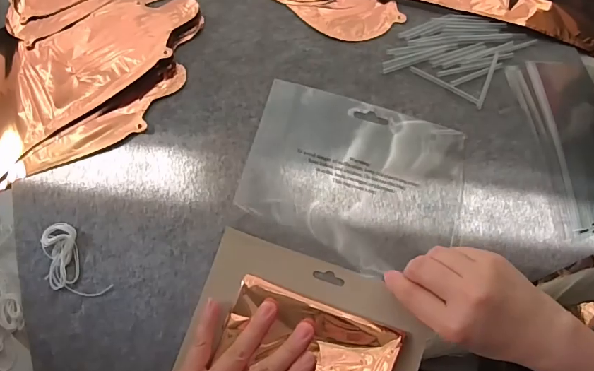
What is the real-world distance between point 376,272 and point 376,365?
0.085m

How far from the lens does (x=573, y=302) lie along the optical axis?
25.03 inches

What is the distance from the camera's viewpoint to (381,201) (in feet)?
1.281

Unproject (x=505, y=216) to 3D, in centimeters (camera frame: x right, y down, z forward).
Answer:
(20.9, 3.0, 39.6)

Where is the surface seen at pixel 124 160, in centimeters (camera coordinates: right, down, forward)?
(-16.1, -2.4, 38.4)

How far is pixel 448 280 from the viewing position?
297 millimetres

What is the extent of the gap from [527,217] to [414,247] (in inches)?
5.24

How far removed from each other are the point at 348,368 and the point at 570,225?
0.938 ft

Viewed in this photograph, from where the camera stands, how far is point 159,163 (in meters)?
0.386

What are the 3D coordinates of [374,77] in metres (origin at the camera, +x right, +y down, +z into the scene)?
(0.081, -0.110, 0.430)

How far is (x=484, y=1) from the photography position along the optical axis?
0.468 metres

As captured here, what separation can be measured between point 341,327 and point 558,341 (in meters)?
0.183

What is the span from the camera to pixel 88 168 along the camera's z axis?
14.87 inches

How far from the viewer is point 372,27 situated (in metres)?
0.447

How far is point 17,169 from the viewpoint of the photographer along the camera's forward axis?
0.373 metres

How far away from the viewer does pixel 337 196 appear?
15.30 inches
